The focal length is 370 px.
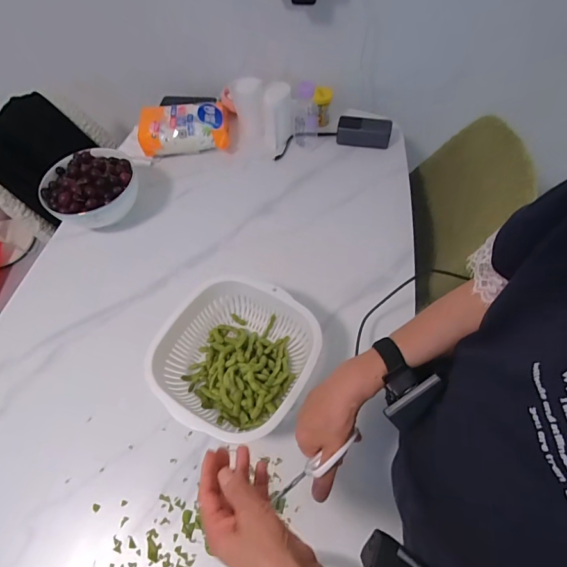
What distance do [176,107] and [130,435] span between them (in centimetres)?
79.9

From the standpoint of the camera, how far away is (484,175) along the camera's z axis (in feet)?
2.761

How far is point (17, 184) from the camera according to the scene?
894mm

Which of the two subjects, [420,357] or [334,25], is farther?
[334,25]

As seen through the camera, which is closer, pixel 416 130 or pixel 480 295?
pixel 480 295

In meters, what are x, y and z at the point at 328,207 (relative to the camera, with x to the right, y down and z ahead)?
(0.105, -0.174, 0.860)

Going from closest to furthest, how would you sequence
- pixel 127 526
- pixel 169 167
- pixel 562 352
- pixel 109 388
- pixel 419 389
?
pixel 562 352, pixel 419 389, pixel 127 526, pixel 109 388, pixel 169 167

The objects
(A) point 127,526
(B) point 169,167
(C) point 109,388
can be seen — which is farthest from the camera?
(B) point 169,167

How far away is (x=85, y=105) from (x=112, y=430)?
1117 millimetres

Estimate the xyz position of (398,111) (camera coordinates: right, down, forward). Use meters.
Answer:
(0.416, -0.620, 1.353)

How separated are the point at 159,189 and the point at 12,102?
50.2 cm

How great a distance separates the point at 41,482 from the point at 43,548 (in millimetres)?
89

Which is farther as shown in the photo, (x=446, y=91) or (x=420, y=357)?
(x=446, y=91)

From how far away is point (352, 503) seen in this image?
1.786ft

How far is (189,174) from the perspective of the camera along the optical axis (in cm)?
93.0

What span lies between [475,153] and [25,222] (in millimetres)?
1095

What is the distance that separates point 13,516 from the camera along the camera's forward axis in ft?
1.792

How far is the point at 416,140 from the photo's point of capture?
1.477 m

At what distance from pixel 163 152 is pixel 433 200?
0.711m

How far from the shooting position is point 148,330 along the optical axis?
0.732 meters

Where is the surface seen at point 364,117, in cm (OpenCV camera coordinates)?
(20.7, -42.5, 95.8)

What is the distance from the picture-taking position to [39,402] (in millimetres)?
625

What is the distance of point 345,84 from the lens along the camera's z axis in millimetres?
1233
